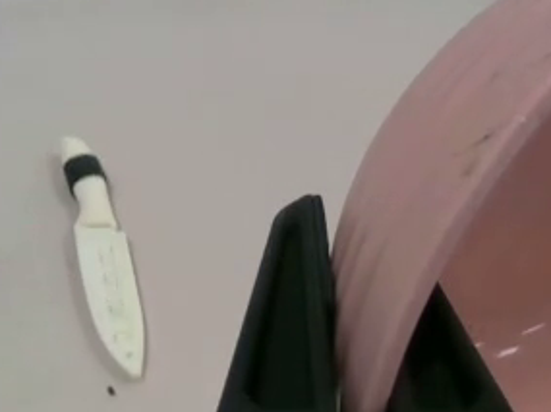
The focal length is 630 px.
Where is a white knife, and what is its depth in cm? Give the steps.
Location: (105, 258)
Opposite edges: (80, 262), (127, 253)
Span in pixels = sqrt((127 - 80)^2 + (262 - 253)^2) = 48 px
Actual span ≈ 2.6 cm
Distance from the camera = focal length * actual span / span in pixels = 630 * 2.6 / 48 = 34.1 cm
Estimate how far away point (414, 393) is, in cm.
8.2
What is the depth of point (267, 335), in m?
0.090
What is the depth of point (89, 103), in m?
0.517
